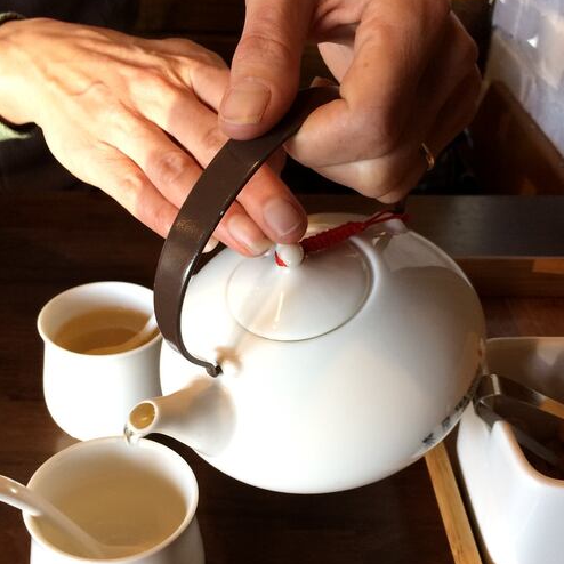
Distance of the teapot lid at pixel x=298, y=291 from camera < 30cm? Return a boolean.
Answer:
false
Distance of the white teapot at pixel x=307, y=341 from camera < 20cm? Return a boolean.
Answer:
false
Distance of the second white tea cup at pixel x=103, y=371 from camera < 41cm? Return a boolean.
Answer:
false
